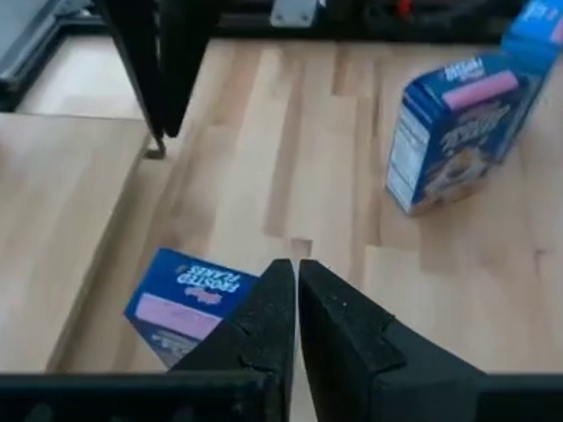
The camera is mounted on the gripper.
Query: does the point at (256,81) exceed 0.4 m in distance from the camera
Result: yep
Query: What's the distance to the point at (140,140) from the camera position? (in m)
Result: The point at (140,140) has a depth from the camera of 0.406 m.
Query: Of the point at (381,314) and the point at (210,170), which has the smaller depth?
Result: When the point at (381,314) and the point at (210,170) are compared by distance to the camera, the closer is the point at (381,314).
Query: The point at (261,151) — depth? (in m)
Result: The distance from the camera to the point at (261,151) comes out to 0.450 m.
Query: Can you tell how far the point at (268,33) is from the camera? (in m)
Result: Relative to the camera, the point at (268,33) sits at a depth of 0.548 m.
